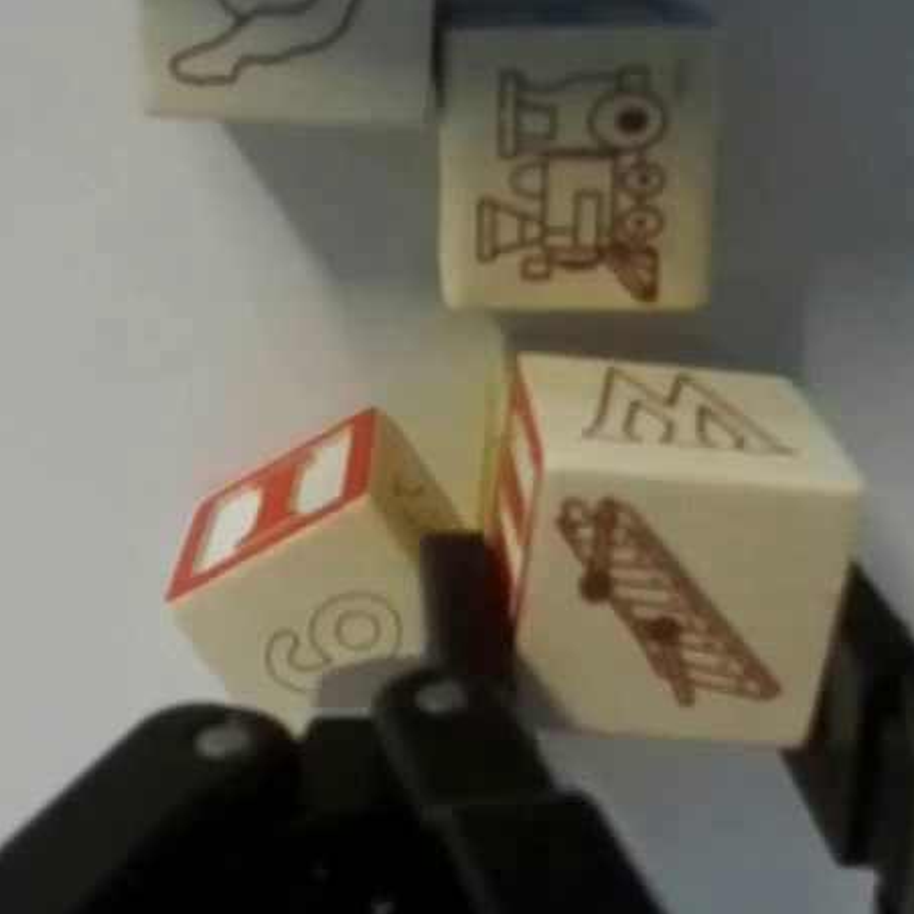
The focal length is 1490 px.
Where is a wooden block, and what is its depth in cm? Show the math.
Location: (574, 130)
Opposite edges: (579, 13), (579, 309)
Span in pixels = 309 - 13 = 296 px
Actual span ~ 3.1 cm
Distance from the camera = focal length * actual span / span in pixels = 1490 * 3.1 / 296 = 15.6 cm
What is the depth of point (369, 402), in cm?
20.0
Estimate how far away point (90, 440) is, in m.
0.204
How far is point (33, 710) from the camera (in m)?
0.224
